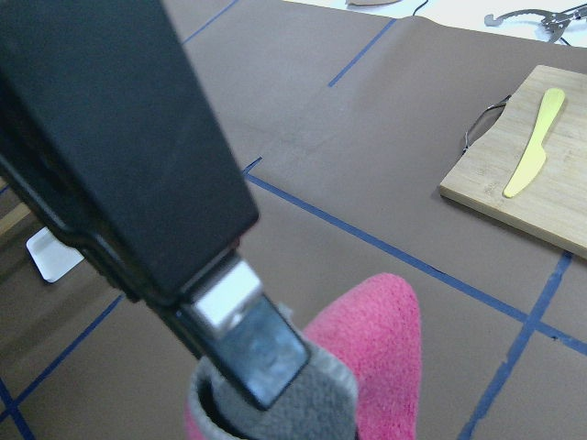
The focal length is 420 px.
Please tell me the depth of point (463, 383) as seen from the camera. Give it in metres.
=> 0.373
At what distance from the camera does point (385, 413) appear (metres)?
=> 0.194
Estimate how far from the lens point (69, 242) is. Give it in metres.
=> 0.128
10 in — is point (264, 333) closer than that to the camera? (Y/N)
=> Y
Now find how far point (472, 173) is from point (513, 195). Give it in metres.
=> 0.051
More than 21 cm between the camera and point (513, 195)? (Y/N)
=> Y
